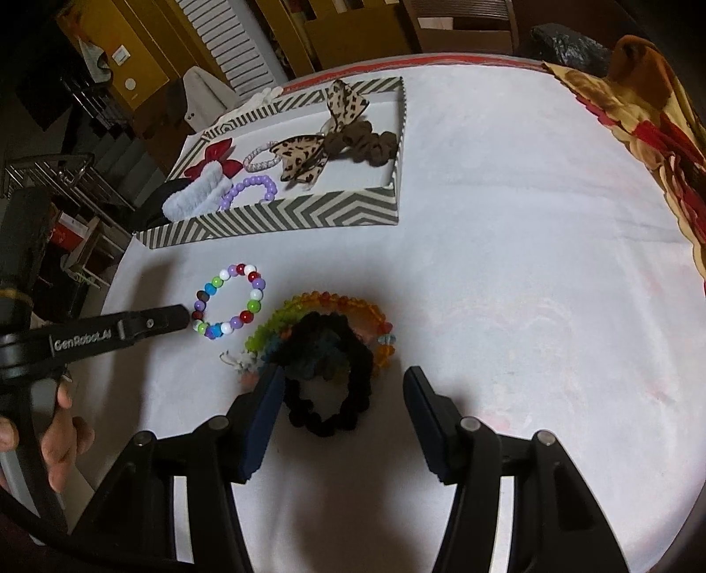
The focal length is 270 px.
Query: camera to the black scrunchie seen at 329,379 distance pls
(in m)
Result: Approximately 0.150 metres.
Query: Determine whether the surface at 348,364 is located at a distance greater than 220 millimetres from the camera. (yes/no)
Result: No
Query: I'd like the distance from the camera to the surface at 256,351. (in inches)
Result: The surface at 256,351 sits about 6.6 inches away.
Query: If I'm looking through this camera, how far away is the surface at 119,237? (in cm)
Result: Close to 180.8 centimetres.
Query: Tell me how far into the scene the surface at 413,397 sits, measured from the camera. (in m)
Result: Around 0.100 metres.
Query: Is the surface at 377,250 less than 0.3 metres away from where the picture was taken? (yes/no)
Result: Yes
